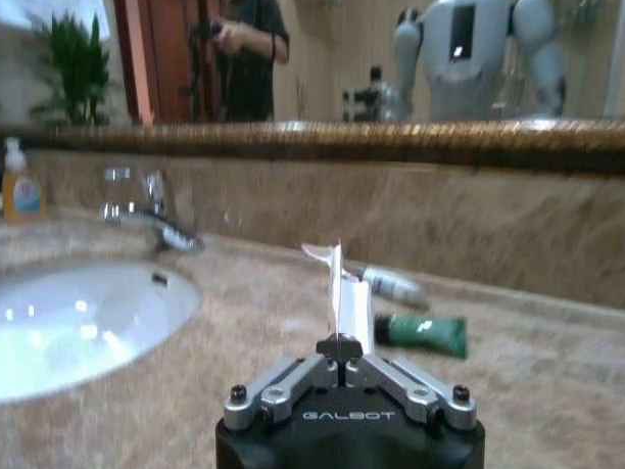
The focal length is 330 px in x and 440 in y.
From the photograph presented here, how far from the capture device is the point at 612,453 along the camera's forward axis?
252 mm

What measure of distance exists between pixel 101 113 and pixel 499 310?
1362 mm

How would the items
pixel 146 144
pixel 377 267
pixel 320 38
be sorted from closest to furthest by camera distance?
pixel 377 267, pixel 146 144, pixel 320 38

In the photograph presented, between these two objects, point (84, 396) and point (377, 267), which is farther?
point (377, 267)

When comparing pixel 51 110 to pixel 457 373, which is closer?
pixel 457 373

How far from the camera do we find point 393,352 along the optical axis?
1.213ft

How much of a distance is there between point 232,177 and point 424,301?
16.49 inches

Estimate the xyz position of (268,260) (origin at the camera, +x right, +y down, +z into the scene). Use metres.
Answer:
(-0.081, 0.036, 0.613)

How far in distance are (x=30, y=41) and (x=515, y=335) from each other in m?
1.71

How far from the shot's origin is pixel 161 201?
25.73 inches

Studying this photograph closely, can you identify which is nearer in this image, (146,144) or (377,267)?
(377,267)

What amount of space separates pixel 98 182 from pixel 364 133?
0.75 metres

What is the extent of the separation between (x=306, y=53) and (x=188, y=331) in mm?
2580

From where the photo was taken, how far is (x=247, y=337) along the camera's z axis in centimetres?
40.1

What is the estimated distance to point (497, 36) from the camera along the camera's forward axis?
3.667 ft

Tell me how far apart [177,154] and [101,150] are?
0.922 ft

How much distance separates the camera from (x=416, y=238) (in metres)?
0.52

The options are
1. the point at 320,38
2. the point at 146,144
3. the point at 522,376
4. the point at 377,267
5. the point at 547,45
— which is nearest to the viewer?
the point at 522,376

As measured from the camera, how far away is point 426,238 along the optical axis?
513mm

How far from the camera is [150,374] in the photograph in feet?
1.15

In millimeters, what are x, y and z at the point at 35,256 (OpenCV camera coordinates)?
(-563, 34, 682)

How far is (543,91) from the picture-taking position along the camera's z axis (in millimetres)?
1089

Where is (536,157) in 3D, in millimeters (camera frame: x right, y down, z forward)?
(292, -75, 423)
